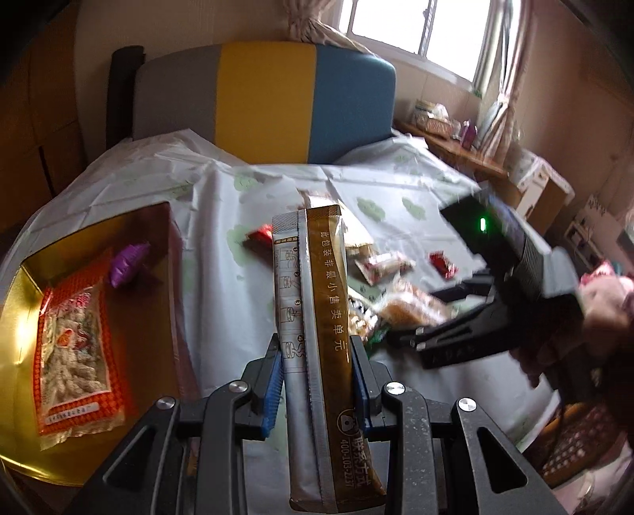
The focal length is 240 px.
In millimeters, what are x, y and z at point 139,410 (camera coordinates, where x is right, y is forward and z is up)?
(-138, 133, -105)

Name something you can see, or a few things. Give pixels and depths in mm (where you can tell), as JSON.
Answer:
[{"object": "purple candy", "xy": [127, 258], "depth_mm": 186}, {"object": "gold gift box", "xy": [36, 277]}, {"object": "chair", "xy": [270, 103], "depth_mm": 740}, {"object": "long brown-and-silver sachet", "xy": [317, 317], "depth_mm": 108}, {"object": "orange snack bag", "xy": [75, 349]}]

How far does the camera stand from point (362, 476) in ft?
0.240

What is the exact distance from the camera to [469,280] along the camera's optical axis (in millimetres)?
211

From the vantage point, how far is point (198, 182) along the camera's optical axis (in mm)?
336

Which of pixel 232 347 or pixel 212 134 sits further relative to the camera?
pixel 212 134

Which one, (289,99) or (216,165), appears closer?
(216,165)

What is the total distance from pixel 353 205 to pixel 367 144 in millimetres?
720

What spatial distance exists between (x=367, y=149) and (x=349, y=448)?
3.329 ft

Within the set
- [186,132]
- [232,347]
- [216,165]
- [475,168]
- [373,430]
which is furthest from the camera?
[475,168]

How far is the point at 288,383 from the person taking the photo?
9.6 cm

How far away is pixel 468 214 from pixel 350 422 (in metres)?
0.126

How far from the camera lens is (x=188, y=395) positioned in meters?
0.120

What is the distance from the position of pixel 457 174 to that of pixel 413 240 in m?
0.546

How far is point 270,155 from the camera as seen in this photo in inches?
34.18

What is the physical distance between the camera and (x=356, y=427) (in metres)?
0.083

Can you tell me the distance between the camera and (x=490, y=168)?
878 mm

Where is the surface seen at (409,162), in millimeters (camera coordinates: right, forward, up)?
(346, 773, 416)
